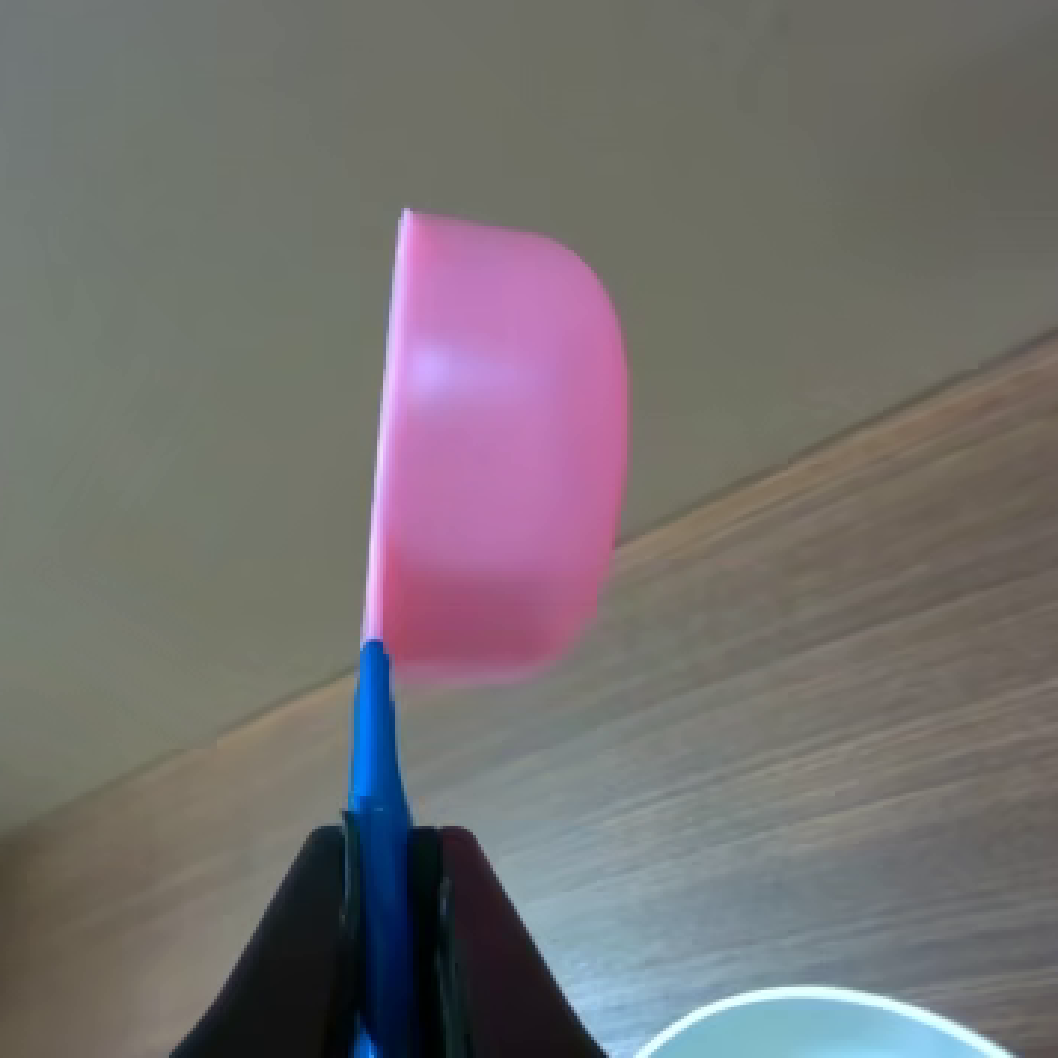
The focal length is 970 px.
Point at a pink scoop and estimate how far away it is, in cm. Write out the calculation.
Location: (503, 399)
Edges: (482, 678), (521, 234)
Apparent span = √((521 − 482)² + (678 − 234)²) = 446 px
Physical span ≈ 6.4 cm
Distance = focal length × physical span / apparent span = 970 × 6.4 / 446 = 13.9 cm
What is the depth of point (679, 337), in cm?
39.8
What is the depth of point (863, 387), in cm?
42.6
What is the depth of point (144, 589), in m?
0.538
